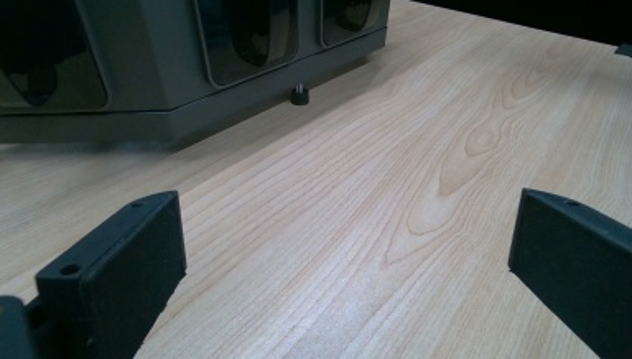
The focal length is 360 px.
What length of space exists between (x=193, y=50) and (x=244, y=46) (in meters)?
0.037

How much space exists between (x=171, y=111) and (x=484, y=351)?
0.694ft

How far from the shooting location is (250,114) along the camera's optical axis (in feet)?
0.986

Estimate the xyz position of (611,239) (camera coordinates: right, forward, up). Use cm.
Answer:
(5.6, 6.8, -1.1)

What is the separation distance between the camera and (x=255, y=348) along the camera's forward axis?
14.8 centimetres

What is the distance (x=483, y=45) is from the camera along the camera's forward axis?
48.4 centimetres

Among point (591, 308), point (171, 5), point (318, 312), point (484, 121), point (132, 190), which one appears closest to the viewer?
point (591, 308)

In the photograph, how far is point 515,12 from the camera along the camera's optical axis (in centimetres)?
66.4

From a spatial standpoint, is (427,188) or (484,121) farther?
(484,121)

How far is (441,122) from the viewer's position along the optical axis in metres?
0.313

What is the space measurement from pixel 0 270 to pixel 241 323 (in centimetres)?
12.2

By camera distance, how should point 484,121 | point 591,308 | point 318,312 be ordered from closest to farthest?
point 591,308
point 318,312
point 484,121

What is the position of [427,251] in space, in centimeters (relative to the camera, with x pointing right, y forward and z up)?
(6.1, 19.8, -3.9)

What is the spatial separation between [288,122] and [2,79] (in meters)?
0.181

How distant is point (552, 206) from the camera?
0.082m

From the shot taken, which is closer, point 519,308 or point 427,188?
point 519,308

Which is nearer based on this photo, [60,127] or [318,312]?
[318,312]

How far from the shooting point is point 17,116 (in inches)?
8.41

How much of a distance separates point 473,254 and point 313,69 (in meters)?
0.204

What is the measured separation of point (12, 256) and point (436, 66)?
0.413m

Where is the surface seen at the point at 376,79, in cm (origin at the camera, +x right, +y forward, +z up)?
(6.2, 37.3, 10.3)

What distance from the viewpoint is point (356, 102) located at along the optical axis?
0.331 meters

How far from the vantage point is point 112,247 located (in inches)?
2.62
